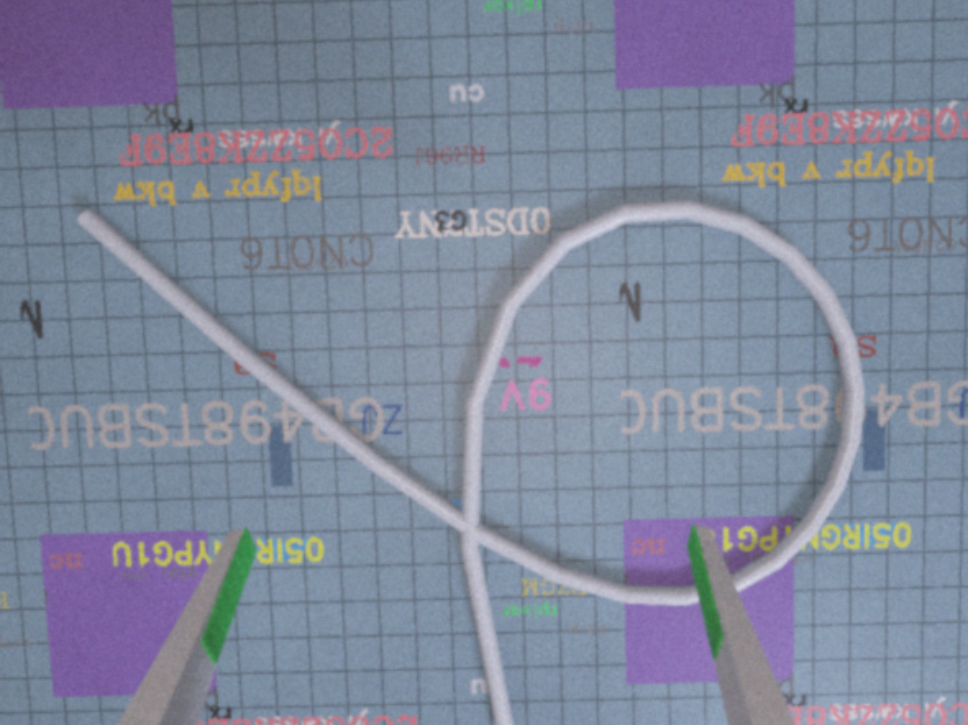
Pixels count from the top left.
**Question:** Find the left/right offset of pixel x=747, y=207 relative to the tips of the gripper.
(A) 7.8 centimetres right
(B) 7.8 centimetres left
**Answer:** (A) 7.8 centimetres right

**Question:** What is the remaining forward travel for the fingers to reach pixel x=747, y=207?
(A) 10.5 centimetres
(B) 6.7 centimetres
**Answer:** (A) 10.5 centimetres

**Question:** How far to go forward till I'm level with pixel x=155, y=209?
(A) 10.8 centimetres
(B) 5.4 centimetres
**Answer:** (A) 10.8 centimetres

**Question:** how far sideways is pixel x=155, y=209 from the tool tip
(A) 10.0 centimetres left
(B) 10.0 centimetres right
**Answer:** (A) 10.0 centimetres left

